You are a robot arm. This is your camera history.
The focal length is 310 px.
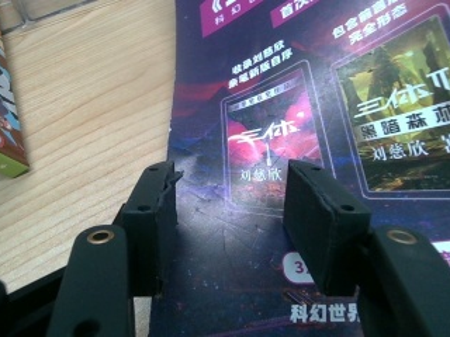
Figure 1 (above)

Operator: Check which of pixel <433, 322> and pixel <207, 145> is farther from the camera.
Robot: pixel <207, 145>
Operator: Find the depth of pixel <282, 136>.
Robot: 12 centimeters
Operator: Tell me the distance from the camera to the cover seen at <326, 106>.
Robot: 12 centimeters
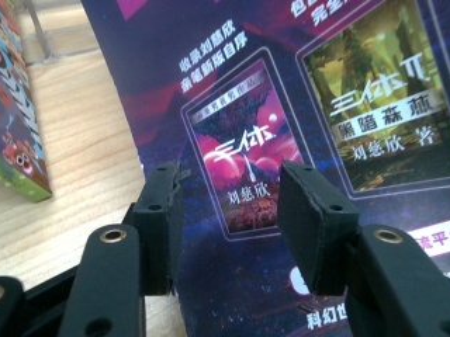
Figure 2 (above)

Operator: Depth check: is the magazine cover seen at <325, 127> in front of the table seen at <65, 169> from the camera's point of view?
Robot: yes
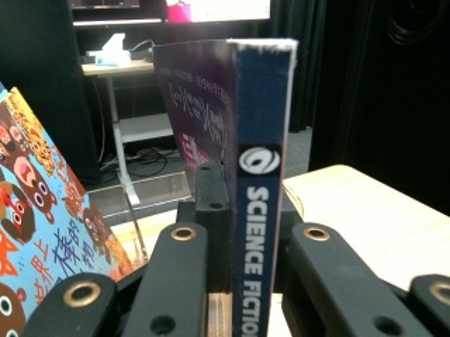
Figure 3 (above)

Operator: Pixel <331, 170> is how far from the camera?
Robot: 68 centimeters
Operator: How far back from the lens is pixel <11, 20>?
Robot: 133 centimeters
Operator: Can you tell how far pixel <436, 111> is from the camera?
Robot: 131 centimeters
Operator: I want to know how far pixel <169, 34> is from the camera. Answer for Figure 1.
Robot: 19 centimeters
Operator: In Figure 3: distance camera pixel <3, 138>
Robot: 20 centimeters
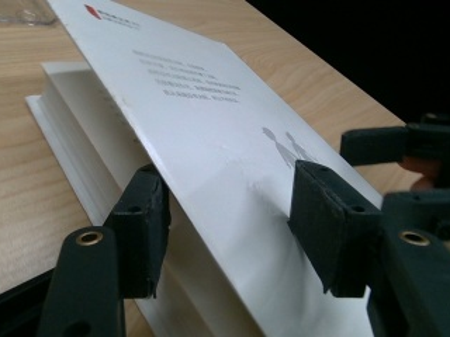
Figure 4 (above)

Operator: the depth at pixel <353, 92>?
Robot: 42 centimeters
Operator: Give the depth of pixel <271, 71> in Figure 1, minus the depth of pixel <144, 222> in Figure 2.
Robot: 7 centimeters
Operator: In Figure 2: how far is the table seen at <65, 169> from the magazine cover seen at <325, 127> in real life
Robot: 14 centimeters
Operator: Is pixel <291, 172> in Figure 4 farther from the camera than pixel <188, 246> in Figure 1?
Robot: yes
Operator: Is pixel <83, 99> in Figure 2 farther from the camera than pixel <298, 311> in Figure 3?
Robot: yes
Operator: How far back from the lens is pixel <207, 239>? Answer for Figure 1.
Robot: 10 centimeters
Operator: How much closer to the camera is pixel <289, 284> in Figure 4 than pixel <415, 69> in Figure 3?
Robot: 127 centimeters
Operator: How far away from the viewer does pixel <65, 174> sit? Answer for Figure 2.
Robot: 16 centimeters
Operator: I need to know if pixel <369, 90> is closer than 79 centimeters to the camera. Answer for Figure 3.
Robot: no
